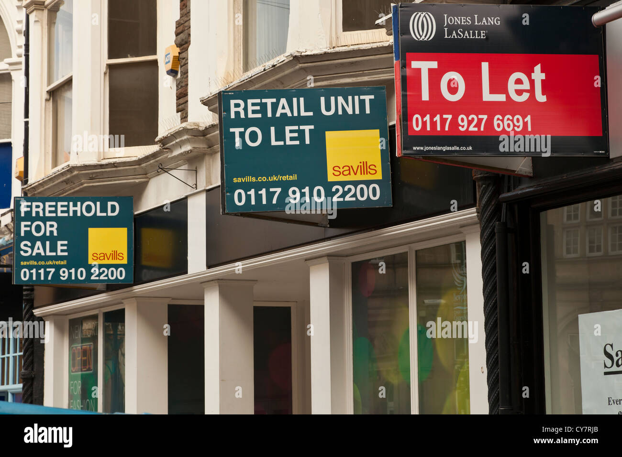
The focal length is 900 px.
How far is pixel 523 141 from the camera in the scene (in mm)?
6441

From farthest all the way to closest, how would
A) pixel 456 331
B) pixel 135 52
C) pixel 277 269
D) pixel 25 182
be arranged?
pixel 25 182, pixel 135 52, pixel 277 269, pixel 456 331

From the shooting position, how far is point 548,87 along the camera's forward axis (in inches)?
256

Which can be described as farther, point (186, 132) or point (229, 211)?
point (186, 132)

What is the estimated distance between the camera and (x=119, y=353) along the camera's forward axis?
47.7 ft

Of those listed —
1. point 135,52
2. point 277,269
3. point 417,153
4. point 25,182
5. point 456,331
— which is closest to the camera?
point 417,153

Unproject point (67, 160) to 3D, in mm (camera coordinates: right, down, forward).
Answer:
(-4088, -1135, 15102)

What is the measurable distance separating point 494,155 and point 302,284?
7.09 metres

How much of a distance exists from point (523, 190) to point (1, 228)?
50.8 feet

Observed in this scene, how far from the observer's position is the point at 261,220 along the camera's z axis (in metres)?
10.9

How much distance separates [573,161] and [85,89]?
929cm

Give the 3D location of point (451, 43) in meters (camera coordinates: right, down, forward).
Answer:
(1.02, -1.34, 6.52)

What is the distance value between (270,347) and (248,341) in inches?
122

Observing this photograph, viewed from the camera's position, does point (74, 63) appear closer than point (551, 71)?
No

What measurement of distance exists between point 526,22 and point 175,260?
7.38 meters

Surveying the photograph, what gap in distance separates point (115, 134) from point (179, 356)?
368 cm

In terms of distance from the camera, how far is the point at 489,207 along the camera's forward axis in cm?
751

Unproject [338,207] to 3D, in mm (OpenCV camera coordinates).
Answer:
(273, -211, 8938)

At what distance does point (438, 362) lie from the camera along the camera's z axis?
8.60 metres

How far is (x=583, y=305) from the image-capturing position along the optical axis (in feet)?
22.9

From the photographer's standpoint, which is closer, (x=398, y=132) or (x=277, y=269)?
(x=398, y=132)

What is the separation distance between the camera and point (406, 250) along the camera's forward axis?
9.12 meters

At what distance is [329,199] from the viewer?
8.95m
